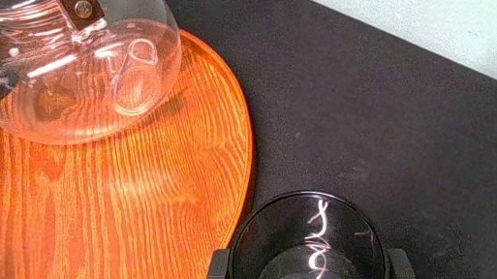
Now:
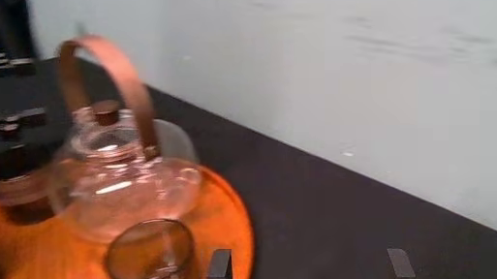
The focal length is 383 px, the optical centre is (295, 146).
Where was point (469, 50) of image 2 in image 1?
out of view
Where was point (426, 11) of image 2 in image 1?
out of view
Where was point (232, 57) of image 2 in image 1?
out of view
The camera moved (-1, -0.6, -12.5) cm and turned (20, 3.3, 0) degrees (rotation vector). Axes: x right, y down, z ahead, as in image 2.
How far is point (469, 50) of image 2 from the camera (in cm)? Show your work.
In image 1: out of view, so can't triangulate
Depth ~ 33.0 cm
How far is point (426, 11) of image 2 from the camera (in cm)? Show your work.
In image 1: out of view, so can't triangulate
Depth ~ 33.8 cm
